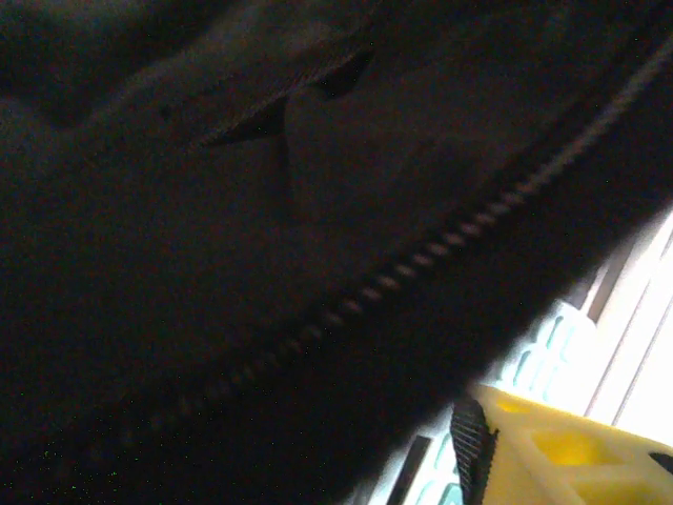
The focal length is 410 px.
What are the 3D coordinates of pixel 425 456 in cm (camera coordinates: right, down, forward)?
(3.8, 8.3, 16.8)

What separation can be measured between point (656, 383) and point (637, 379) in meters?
0.022

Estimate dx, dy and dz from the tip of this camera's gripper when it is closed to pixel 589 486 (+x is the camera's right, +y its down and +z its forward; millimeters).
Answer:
(34, -2, -37)

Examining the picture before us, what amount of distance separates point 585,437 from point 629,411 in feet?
0.779

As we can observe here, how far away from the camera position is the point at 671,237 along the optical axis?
0.802 feet

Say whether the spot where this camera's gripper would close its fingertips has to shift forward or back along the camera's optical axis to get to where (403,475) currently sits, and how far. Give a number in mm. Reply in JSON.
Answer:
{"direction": "forward", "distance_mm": 73}

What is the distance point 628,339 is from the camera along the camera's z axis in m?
0.238

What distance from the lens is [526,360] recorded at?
20.5 cm

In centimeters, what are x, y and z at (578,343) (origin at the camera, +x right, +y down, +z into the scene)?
(13.6, 4.9, 22.5)

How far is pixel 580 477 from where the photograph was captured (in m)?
0.057

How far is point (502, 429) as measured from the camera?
6.9cm

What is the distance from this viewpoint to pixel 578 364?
0.741 ft

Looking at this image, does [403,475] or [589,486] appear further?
[403,475]

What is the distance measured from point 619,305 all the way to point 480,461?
209 mm

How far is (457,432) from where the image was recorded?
8.9 cm

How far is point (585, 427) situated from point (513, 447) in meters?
0.016

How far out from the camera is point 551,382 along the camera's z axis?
0.219 meters

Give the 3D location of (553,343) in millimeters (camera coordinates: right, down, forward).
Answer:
(117, 47, 216)

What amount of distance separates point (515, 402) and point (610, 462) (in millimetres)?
20

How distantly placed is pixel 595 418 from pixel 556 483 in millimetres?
229

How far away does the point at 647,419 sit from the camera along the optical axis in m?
0.259
